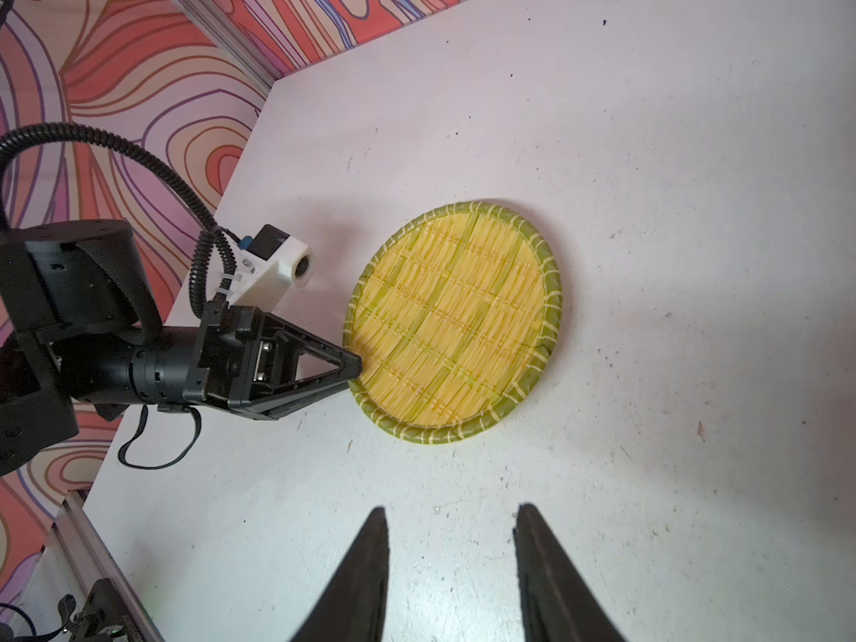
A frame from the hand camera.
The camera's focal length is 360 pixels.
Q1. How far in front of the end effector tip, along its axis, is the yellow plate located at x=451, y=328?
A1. 19.0 cm.

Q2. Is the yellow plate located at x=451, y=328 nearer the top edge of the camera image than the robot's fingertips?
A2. Yes.

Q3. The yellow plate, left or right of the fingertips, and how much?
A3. Left 0.5 cm.

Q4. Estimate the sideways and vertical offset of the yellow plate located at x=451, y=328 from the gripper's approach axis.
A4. Left 0.5 cm, down 4.4 cm.

